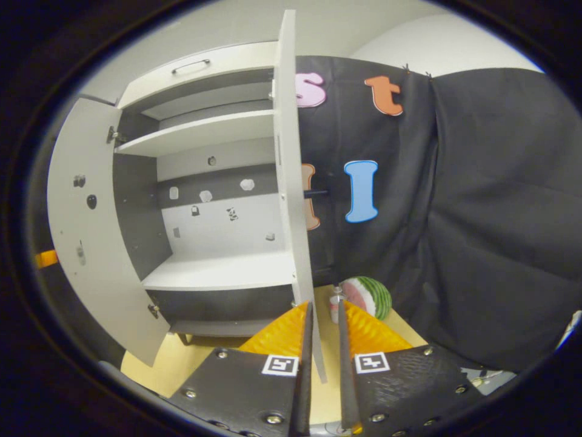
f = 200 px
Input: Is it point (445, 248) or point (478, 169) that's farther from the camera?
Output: point (445, 248)
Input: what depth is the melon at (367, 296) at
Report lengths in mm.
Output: 453 mm
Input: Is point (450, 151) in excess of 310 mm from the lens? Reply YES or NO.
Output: YES
